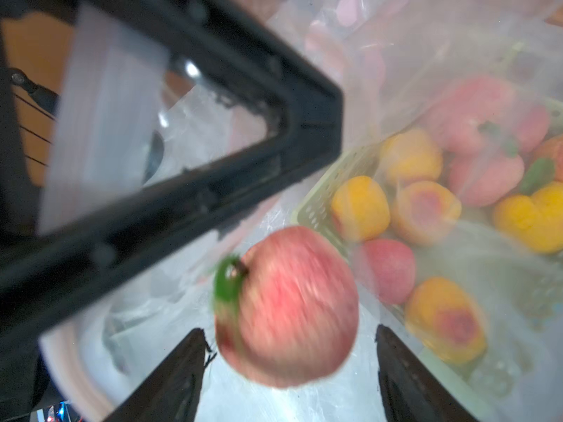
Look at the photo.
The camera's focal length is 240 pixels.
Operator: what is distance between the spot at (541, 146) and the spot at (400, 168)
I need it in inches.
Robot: As the crow flies, the spot at (541, 146) to the spot at (400, 168) is 5.2 inches.
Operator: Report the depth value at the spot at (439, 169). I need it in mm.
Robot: In camera coordinates, the spot at (439, 169) has a depth of 240 millimetres.
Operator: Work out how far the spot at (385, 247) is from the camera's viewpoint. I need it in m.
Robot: The depth of the spot at (385, 247) is 0.227 metres.
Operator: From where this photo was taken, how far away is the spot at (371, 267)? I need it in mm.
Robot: The camera sees the spot at (371, 267) at a depth of 226 millimetres.
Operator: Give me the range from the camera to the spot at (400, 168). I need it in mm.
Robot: In this image, the depth of the spot at (400, 168) is roughly 250 millimetres.
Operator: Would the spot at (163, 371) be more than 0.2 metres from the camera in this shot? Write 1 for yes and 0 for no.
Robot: 0
